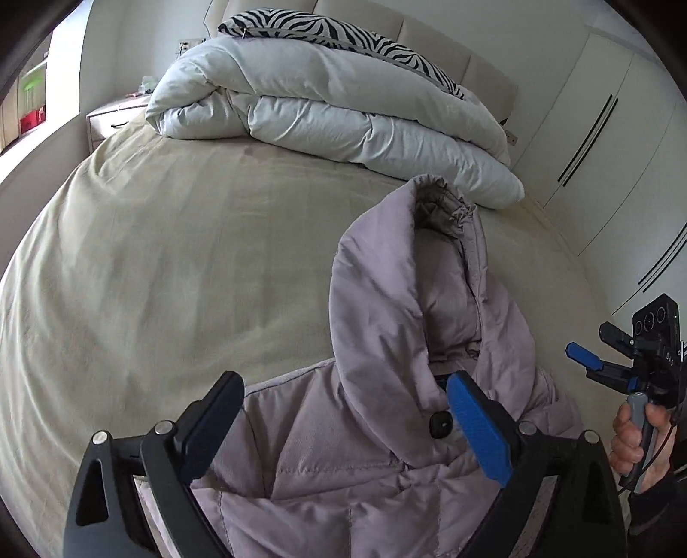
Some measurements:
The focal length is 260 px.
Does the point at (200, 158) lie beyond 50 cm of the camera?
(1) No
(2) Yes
(1) No
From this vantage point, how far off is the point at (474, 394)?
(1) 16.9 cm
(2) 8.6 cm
(2) 8.6 cm
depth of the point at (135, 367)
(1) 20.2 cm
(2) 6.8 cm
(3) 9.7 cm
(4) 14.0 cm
(4) 14.0 cm
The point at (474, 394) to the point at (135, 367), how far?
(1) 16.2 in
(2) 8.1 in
(2) 8.1 in
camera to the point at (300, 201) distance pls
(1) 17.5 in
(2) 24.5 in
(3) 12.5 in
(3) 12.5 in
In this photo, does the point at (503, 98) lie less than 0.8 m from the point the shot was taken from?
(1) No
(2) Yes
(1) No
